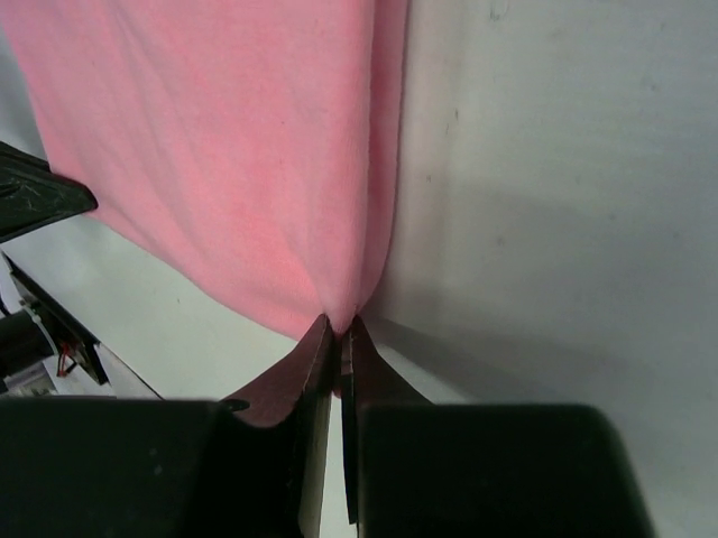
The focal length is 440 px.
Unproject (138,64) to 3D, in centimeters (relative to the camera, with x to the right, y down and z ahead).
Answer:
(-8.4, -8.0, 16.5)

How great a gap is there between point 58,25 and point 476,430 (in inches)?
9.68

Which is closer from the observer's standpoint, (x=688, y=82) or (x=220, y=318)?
(x=688, y=82)

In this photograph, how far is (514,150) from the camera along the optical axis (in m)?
0.095

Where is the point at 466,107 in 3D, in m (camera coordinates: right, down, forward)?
(0.024, -0.038, 0.098)

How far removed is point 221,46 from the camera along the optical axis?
0.131 metres

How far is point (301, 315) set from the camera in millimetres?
160

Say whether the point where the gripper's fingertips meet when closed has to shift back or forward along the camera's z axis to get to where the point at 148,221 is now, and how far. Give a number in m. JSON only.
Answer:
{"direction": "forward", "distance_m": 0.062}

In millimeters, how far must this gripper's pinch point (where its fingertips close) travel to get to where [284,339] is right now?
50

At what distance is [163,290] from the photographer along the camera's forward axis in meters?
0.257

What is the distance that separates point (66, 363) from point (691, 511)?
2.075 ft

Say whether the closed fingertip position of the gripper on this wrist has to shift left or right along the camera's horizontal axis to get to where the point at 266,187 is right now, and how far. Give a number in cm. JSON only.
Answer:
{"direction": "left", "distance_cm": 2.4}

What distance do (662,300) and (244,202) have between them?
126 mm

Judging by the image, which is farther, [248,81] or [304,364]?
[248,81]

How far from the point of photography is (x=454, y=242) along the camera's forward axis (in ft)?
0.377

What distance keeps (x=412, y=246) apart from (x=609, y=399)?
6.3 centimetres

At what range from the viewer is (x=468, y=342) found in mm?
126

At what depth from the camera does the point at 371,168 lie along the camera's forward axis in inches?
4.62

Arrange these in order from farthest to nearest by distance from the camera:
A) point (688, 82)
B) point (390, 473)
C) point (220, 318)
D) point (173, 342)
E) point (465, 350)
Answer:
point (173, 342), point (220, 318), point (465, 350), point (688, 82), point (390, 473)

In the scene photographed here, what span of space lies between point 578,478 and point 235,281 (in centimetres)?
16.1

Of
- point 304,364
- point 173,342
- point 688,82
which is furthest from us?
point 173,342

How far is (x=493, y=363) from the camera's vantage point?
0.407ft

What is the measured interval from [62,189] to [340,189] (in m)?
0.200

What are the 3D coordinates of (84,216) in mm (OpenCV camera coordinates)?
(-183, -39, 290)

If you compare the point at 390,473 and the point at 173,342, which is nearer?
the point at 390,473

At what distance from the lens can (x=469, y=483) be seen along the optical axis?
0.031 m

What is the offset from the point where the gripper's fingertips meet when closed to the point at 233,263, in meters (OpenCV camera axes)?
(-0.043, -0.021, 0.024)
